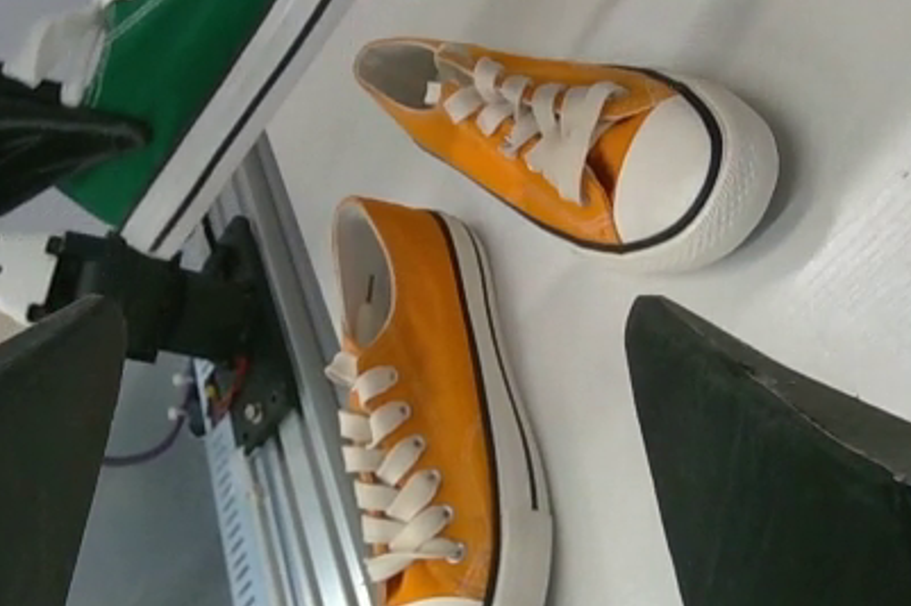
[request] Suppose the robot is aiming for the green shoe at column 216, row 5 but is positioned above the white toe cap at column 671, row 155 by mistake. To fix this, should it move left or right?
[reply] Left
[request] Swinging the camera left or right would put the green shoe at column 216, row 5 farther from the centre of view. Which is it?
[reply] Right
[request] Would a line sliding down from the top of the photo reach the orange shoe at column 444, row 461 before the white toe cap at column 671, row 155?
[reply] No
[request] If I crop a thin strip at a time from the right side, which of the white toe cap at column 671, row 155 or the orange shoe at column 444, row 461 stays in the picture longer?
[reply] The orange shoe
